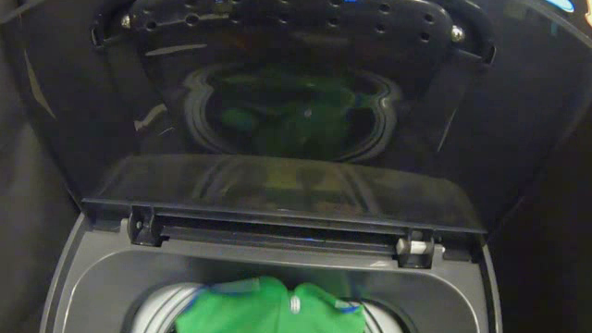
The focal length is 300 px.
Question: Give the depth of the surface at column 245, row 44 relative to the camera.
a: 9.5 cm
b: 14.2 cm
Answer: b

Question: Say the depth of the surface at column 519, row 134.
a: 16.4 cm
b: 9.6 cm
Answer: a

Question: Please determine whether the surface at column 362, row 122 is closer to the camera than the surface at column 493, row 200.
a: Yes
b: No
Answer: a

